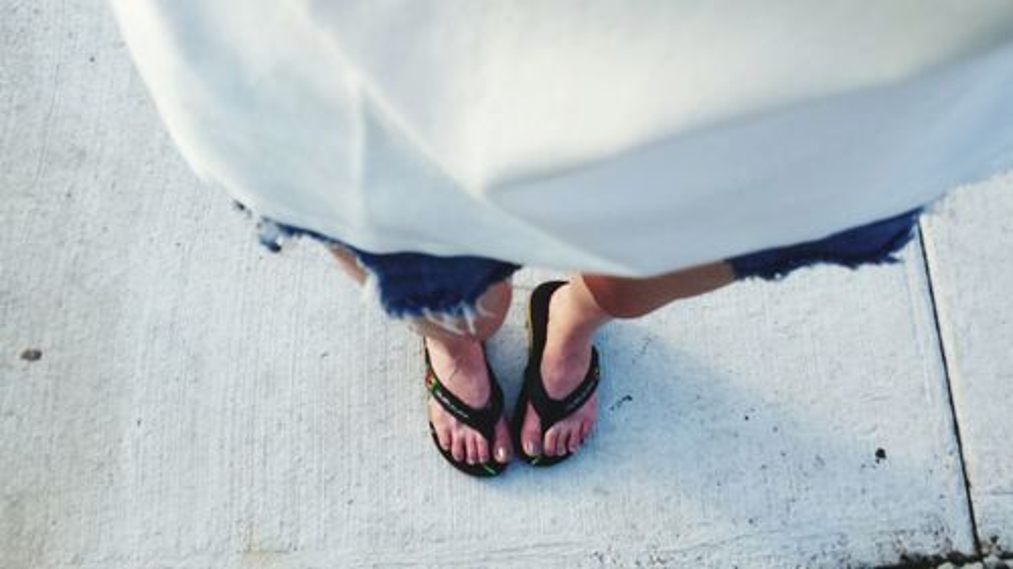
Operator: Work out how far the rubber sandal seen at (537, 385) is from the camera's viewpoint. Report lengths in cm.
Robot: Depth: 199.0cm.
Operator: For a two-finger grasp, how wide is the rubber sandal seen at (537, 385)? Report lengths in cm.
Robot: My estimate is 9.5cm.
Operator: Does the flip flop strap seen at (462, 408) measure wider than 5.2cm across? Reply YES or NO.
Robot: YES
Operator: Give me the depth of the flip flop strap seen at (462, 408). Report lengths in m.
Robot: I'd estimate 1.946m.
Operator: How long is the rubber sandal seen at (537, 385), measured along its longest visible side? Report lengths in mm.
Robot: I make the rubber sandal seen at (537, 385) about 238mm.
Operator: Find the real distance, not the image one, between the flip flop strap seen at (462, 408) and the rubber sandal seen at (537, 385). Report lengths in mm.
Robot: I get 109mm.
